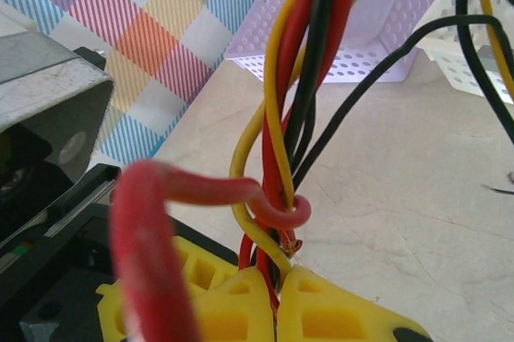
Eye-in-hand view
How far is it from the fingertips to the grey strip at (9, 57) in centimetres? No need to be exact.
8
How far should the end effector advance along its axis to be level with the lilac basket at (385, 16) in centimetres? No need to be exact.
29
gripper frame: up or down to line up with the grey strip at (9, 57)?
up
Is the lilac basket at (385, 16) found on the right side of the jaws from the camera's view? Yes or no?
Yes
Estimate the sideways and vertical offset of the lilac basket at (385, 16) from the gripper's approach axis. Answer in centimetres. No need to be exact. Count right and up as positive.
[11, 4]
